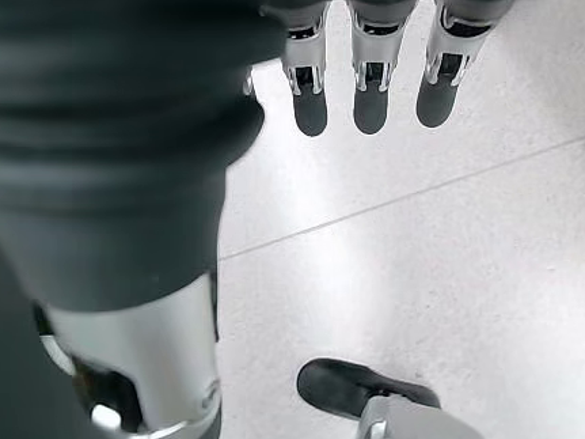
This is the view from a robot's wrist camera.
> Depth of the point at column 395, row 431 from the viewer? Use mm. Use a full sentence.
The distance from the camera to the point at column 395, row 431 is 235 mm.
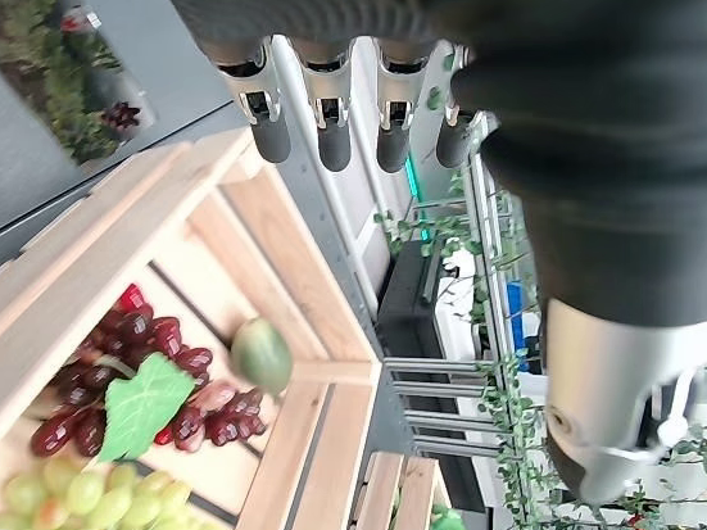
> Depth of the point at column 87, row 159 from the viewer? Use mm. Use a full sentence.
The distance from the camera to the point at column 87, row 159 is 362 mm.
